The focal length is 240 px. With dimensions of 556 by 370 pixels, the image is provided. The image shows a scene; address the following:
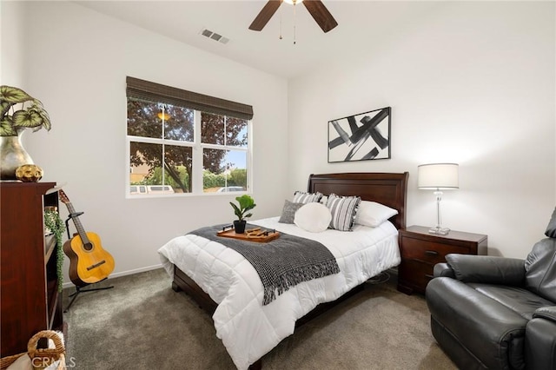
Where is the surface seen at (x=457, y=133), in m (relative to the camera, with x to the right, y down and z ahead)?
(1.90, -0.55, 2.54)

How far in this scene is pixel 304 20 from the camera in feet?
9.29

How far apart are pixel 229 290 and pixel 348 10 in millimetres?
3030

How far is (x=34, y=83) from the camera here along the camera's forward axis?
2400 mm

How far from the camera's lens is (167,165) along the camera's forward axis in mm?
3314

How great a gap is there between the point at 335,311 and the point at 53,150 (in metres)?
3.24

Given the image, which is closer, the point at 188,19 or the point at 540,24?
the point at 540,24

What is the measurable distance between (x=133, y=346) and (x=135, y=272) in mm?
1494

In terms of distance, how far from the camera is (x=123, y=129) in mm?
2926

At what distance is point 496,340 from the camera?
1.15 m

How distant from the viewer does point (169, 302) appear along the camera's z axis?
2.29 metres

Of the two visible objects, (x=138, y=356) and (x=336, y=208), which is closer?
(x=138, y=356)

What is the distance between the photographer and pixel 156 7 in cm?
263

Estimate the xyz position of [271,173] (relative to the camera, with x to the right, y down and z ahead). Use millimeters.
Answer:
(-117, -210, 4297)

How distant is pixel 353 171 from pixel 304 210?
1.17 m

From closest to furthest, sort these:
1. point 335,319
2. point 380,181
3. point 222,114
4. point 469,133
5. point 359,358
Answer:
1. point 359,358
2. point 335,319
3. point 469,133
4. point 380,181
5. point 222,114

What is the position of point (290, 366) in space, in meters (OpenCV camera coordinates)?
(0.08, 1.14, 1.51)

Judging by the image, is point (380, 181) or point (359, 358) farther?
point (380, 181)

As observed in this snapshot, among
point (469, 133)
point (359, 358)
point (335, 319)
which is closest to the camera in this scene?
point (359, 358)

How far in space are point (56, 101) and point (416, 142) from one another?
4.01 meters

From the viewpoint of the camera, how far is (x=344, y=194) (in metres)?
3.43

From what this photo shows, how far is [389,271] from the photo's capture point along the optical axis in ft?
9.86

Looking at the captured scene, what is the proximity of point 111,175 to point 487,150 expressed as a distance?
4057 mm
